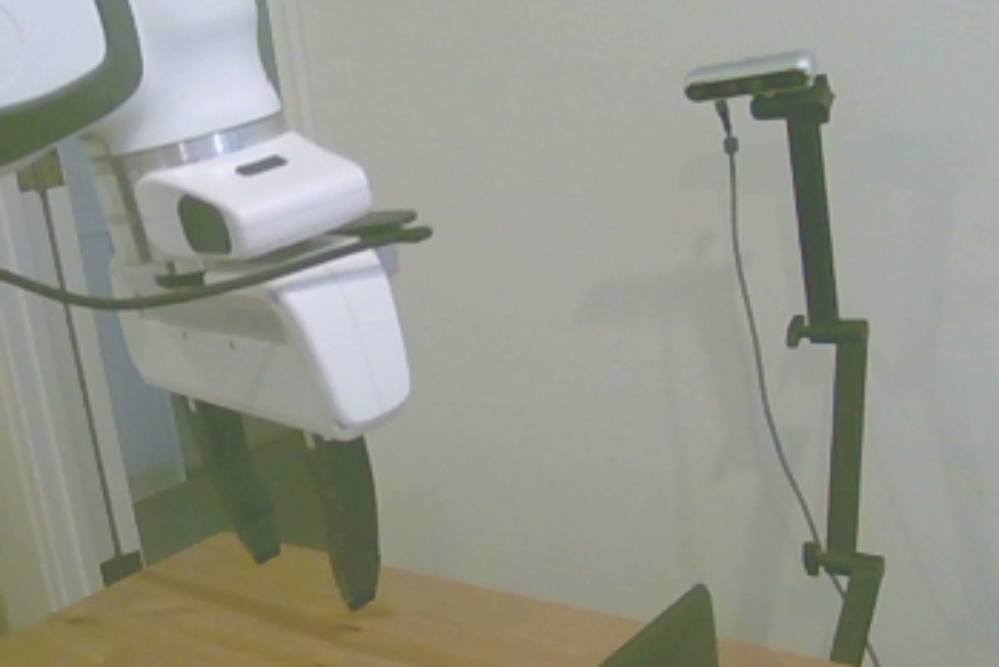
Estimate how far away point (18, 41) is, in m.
0.394
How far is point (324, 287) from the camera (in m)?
0.431
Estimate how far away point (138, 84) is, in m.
0.431
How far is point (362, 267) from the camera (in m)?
0.441
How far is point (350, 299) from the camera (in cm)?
43.6
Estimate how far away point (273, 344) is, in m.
0.464
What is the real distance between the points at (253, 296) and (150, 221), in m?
0.051
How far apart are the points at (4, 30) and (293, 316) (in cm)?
14.3
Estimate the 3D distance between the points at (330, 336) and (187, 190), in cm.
8.2
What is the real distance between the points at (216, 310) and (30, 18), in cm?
14.9
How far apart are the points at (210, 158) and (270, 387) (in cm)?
9.8
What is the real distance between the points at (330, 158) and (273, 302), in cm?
6.3
